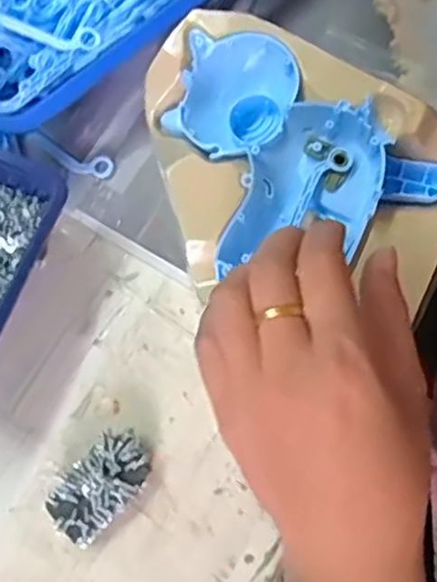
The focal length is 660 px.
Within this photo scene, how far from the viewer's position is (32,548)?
37.1cm

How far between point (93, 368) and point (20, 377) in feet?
0.14

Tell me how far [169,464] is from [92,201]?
15.4 centimetres

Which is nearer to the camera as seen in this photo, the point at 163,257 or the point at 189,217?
the point at 189,217

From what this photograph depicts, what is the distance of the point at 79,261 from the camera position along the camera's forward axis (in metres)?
0.39

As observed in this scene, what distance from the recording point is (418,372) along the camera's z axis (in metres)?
0.28

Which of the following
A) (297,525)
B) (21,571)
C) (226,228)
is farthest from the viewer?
(21,571)

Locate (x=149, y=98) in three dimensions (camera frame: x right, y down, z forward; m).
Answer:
(-0.040, -0.111, 0.366)

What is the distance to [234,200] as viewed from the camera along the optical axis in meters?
0.33

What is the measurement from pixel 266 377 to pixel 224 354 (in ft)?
0.07

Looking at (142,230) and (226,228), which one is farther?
(142,230)

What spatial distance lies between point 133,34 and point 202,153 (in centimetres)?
8.7

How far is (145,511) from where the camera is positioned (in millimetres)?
365

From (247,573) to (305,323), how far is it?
0.17 metres

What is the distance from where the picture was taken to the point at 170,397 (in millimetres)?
374

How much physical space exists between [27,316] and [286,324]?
193 mm

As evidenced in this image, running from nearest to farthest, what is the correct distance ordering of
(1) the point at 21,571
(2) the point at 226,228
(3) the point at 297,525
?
(3) the point at 297,525 → (2) the point at 226,228 → (1) the point at 21,571

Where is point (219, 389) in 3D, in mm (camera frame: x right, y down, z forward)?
(1, 37, 269)

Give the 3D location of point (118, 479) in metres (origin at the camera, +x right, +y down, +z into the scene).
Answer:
(-0.049, 0.090, 0.352)

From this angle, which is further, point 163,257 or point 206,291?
point 163,257

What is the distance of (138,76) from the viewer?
40.0cm

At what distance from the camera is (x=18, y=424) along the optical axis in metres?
0.38

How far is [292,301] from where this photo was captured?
252 millimetres
